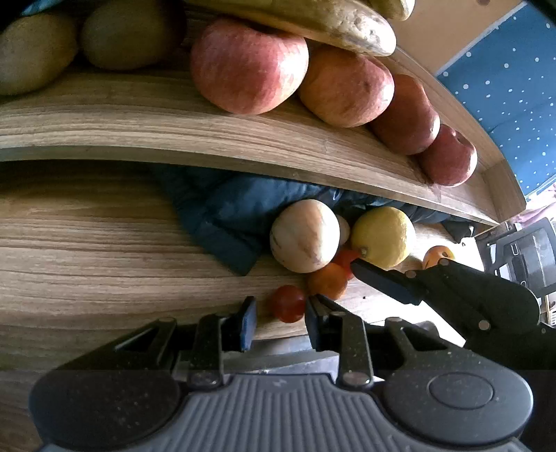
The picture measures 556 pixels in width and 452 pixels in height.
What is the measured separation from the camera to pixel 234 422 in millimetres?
43

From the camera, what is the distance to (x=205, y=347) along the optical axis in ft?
0.23

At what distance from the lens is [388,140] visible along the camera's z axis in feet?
0.60

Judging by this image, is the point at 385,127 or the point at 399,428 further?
the point at 385,127

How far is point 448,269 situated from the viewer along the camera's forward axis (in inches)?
5.52

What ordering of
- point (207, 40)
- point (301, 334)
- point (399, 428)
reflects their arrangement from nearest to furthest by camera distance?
point (399, 428)
point (207, 40)
point (301, 334)

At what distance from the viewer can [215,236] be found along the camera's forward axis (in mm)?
156

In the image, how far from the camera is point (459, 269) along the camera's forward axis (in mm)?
137

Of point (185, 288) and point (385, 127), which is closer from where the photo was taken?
point (185, 288)

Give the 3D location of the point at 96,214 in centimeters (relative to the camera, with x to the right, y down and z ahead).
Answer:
(-12.0, -1.4, 13.4)

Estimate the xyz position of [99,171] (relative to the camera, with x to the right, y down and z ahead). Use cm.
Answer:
(-12.8, -4.5, 14.3)

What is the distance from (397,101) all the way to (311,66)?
76 millimetres

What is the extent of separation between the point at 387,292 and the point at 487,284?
0.07 m

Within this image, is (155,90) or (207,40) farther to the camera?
(155,90)

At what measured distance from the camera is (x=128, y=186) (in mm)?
151

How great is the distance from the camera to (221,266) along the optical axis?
16.4cm

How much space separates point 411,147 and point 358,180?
71 millimetres

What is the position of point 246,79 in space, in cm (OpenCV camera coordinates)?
(-1.5, -6.9, 9.7)

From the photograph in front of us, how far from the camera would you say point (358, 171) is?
16.3cm

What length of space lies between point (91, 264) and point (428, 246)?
0.35 metres

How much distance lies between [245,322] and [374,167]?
0.14 meters

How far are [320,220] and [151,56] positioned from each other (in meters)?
0.14

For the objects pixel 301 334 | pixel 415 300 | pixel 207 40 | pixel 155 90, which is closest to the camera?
pixel 207 40
